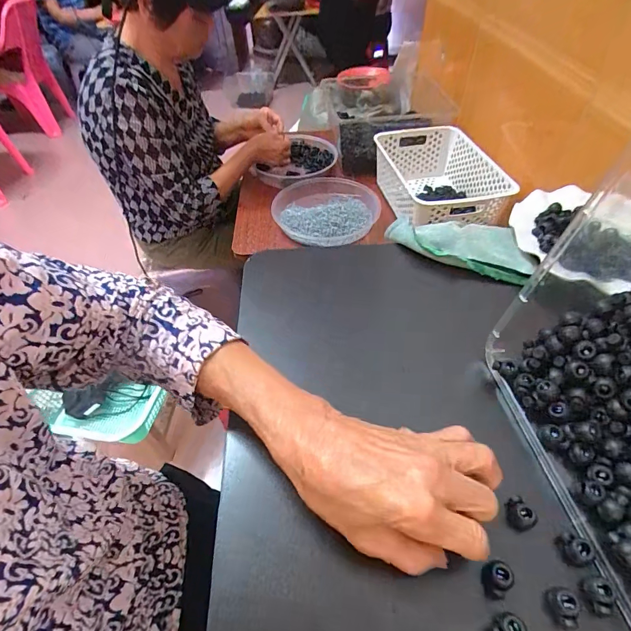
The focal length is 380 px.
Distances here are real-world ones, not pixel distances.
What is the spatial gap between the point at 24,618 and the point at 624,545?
1.129 ft

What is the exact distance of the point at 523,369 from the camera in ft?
1.029

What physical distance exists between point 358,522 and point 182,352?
0.175 m

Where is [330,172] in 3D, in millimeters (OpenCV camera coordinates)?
(39, -369, 977)

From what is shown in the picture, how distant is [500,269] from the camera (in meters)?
0.411

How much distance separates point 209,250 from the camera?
1.118 m

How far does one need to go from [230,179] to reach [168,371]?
0.985 meters

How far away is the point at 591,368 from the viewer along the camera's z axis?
0.920ft

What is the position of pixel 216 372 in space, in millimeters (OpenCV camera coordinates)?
(-74, 42, 280)

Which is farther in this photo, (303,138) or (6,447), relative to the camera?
(303,138)

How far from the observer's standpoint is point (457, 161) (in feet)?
3.003

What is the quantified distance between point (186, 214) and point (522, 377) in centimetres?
80.1

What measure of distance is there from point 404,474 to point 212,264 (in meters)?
1.037

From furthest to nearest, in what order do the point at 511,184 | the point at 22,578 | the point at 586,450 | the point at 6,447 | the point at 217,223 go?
the point at 217,223 > the point at 511,184 > the point at 586,450 > the point at 6,447 > the point at 22,578

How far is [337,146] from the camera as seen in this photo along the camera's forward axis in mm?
1131

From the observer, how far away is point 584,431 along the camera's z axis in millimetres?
271

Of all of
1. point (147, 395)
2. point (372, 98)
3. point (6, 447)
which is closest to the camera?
point (6, 447)

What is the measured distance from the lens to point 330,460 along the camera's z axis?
0.725 feet

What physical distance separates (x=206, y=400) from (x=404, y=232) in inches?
11.56

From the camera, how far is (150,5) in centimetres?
75.0

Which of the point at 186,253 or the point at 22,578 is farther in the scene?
the point at 186,253

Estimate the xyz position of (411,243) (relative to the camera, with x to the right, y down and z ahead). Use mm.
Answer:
(115, -86, 449)

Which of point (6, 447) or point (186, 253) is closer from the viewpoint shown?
point (6, 447)
